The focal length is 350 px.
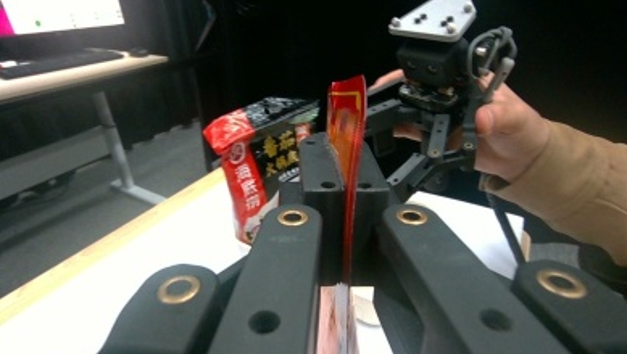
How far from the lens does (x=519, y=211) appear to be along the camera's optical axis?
1.879ft

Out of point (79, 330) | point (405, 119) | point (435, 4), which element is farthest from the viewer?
point (79, 330)

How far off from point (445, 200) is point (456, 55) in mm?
401

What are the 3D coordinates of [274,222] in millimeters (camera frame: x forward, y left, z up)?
(77, 9, -10)

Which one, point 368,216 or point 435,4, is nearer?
point 368,216

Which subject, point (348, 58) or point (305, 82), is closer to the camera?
point (348, 58)

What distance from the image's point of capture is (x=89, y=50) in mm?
1568

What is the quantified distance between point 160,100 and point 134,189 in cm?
89.9

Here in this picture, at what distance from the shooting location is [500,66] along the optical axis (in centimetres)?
25.7

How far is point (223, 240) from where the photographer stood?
525 mm

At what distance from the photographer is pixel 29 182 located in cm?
153.9

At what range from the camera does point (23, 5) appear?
53.53 inches

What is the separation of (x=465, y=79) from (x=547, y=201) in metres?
0.14

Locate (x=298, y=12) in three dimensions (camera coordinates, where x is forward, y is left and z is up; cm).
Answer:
(134.4, 5.6, 63.5)

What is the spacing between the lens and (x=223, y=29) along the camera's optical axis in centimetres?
146.4

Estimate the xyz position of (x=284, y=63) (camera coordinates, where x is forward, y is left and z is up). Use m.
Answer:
(1.487, 0.124, 0.483)

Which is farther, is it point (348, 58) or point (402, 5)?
point (348, 58)

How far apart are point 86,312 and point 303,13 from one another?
4.065 feet

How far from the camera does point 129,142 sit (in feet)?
7.92

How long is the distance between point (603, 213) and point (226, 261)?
1.388 ft

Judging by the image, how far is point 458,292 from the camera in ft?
0.18

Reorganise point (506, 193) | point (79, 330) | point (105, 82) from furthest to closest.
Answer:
point (105, 82), point (79, 330), point (506, 193)

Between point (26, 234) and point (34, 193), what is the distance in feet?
1.27
